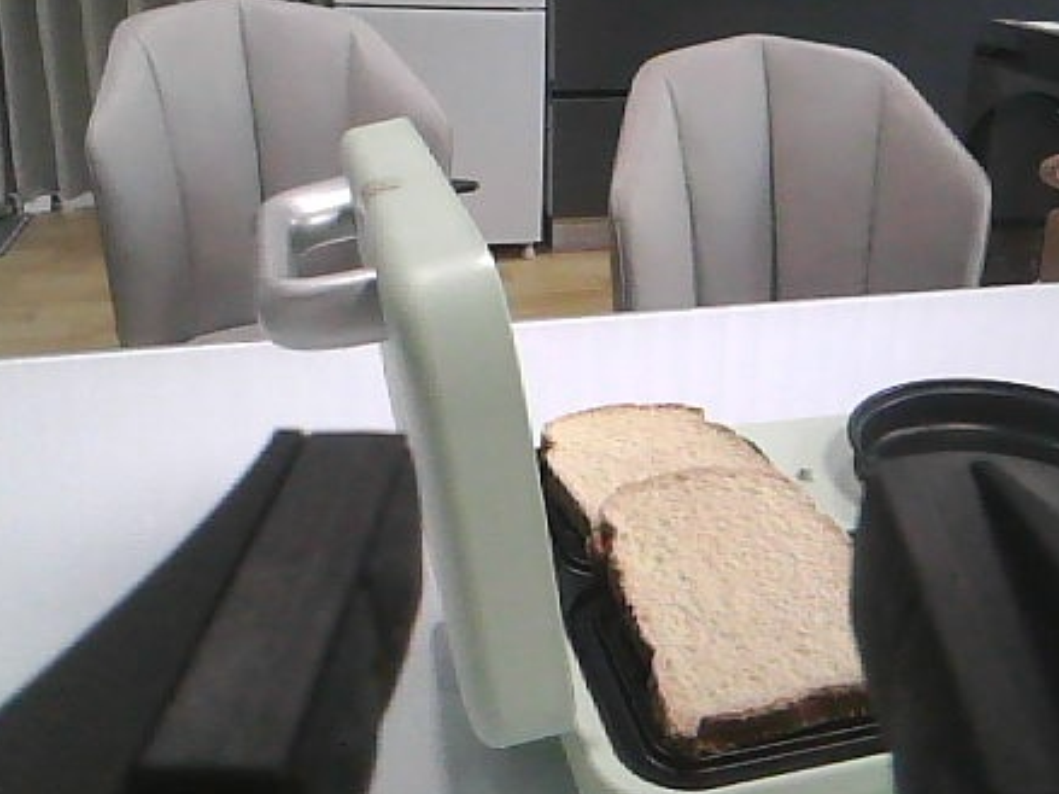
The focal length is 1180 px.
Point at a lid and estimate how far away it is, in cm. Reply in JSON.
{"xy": [449, 351], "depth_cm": 31.2}
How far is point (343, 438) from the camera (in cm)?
11.3
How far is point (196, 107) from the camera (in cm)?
163.2
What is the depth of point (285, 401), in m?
0.800
